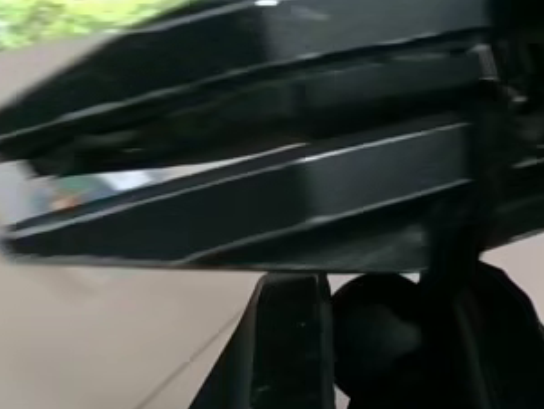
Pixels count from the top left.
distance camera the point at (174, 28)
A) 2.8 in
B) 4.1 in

A

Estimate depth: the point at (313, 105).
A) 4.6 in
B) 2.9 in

B

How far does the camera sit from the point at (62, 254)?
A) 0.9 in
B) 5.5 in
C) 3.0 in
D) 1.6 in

C

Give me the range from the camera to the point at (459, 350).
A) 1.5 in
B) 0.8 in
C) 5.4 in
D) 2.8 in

D

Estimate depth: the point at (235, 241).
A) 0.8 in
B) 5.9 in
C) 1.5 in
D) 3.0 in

D

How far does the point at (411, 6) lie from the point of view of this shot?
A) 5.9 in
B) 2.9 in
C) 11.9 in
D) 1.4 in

B

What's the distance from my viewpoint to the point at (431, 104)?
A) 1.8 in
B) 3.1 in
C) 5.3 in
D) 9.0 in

B

